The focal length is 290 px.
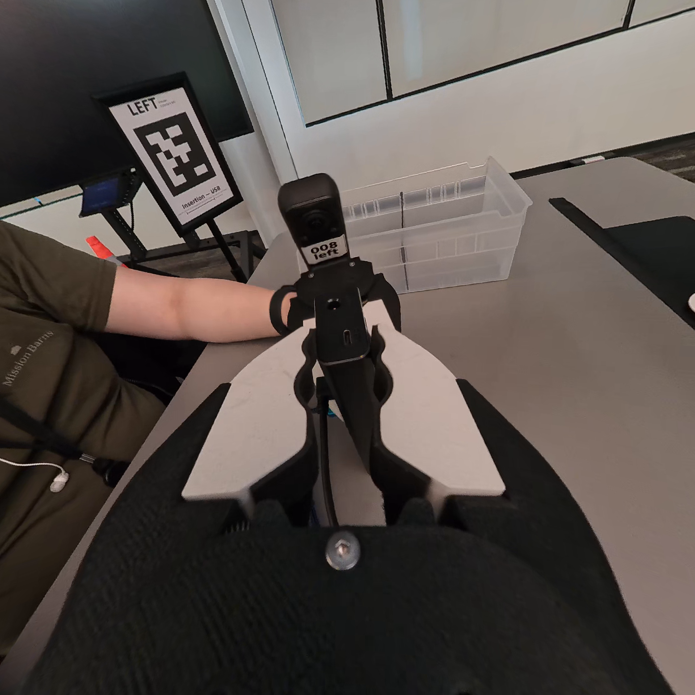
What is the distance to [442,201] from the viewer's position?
1.675 feet

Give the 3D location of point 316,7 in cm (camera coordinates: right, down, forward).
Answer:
(-20.8, -231.5, 198.7)

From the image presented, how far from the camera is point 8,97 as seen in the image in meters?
1.231

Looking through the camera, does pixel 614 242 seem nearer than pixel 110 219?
Yes

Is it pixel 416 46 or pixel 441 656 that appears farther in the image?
pixel 416 46

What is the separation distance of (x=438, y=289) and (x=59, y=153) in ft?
6.351

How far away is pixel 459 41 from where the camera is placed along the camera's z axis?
2028mm

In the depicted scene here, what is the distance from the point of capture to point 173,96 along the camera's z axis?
0.718 meters

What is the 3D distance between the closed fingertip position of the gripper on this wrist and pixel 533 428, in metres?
0.203

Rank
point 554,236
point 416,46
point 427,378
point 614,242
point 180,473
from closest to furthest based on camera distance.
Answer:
1. point 180,473
2. point 427,378
3. point 614,242
4. point 554,236
5. point 416,46

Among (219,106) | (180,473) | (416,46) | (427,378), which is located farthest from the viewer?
(416,46)

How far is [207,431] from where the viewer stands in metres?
0.077

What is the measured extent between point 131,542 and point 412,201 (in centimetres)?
57.2

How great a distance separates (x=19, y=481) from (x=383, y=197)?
62.4 cm

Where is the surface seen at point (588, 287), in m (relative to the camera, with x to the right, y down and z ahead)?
(0.288, -0.072, 0.348)

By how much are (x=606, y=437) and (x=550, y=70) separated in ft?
9.736

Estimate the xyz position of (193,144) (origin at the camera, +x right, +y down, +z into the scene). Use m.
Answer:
(-0.413, -0.546, 0.783)

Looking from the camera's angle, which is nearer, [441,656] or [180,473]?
[441,656]

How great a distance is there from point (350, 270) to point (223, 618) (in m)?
0.252

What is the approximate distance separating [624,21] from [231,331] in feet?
10.586

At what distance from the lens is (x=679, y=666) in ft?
0.478

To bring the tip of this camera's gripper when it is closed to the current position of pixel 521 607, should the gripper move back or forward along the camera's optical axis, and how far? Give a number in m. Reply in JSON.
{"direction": "back", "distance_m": 0.101}

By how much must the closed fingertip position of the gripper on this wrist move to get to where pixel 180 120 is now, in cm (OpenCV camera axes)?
(-42.6, -57.1, 59.9)

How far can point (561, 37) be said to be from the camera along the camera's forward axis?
6.456 feet

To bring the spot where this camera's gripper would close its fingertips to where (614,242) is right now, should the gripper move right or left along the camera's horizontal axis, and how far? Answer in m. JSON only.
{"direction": "right", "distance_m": 0.362}

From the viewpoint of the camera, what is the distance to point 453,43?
2.039 metres

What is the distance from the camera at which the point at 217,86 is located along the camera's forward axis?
1122mm
